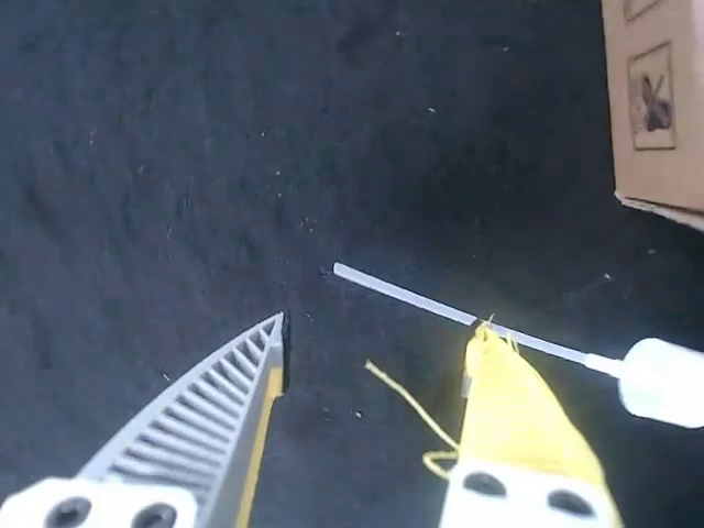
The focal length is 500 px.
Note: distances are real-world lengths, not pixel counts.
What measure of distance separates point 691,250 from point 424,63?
9.6cm

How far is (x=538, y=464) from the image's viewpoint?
0.082 meters

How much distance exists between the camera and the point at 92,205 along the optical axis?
17.1cm

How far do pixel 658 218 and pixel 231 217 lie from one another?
5.11 inches

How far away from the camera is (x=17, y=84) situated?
0.167 metres

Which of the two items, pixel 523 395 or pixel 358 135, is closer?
pixel 523 395

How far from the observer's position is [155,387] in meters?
0.180

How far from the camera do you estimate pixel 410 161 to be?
0.154 m

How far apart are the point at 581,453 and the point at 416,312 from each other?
0.080m

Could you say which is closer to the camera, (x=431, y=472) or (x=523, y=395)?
(x=523, y=395)

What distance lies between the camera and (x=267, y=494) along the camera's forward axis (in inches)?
7.14

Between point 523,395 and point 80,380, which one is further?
point 80,380

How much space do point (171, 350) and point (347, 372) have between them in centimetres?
6.3

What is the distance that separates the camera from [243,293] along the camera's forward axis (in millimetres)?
168

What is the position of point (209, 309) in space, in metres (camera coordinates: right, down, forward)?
(-0.044, 0.018, 0.171)

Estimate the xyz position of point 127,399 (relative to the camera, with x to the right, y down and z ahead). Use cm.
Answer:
(-7.7, 5.2, 18.3)

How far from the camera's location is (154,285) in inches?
6.79

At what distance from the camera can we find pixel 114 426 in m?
0.186

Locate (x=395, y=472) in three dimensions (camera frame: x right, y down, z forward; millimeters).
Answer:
(20, 74, 173)

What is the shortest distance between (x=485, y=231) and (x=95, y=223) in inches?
5.12

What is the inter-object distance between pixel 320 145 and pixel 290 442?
0.103 metres
